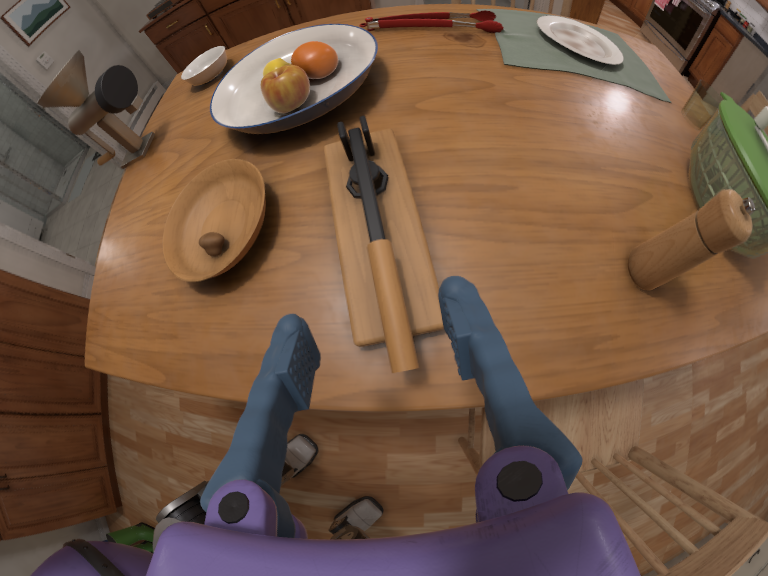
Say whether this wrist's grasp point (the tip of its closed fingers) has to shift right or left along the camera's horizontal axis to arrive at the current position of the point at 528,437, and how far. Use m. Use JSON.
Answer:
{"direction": "right", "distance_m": 0.036}

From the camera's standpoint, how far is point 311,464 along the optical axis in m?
0.95

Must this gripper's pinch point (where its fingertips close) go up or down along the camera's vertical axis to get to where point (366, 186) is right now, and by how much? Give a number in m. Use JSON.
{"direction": "up", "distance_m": 0.113}

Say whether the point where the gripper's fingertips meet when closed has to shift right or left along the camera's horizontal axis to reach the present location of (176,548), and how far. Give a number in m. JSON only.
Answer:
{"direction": "left", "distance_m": 0.035}

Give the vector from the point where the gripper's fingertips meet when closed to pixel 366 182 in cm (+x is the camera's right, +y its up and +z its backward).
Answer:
(-1.3, 11.8, -13.4)

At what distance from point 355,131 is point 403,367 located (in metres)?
0.24

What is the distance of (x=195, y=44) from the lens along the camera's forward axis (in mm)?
1218

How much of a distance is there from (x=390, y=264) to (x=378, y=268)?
1.1cm

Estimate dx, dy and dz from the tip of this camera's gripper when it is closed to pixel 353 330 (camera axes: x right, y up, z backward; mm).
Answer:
(-25, -23, -139)

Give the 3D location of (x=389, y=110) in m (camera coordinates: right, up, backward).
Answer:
(0.008, 0.248, -0.361)

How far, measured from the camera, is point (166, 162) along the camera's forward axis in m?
0.42

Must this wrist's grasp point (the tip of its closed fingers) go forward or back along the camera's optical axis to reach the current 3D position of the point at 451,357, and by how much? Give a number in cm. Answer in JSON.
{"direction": "forward", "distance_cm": 13.9}

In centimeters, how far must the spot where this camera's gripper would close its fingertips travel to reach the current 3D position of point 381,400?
16.6

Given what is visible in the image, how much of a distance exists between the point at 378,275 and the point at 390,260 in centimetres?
1.6

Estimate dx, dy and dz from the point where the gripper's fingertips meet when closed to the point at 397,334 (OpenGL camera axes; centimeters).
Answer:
(1.4, -1.9, -9.1)

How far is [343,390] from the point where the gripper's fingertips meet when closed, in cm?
17.2

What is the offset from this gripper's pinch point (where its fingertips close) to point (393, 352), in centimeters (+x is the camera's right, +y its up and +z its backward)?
(1.1, -3.3, -9.0)

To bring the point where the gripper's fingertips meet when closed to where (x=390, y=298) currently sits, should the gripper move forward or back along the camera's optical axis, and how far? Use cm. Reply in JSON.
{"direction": "forward", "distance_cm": 9.9}

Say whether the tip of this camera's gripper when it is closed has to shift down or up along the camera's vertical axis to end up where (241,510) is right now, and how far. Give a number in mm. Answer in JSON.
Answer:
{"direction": "down", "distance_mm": 34}

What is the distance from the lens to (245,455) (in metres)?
0.07
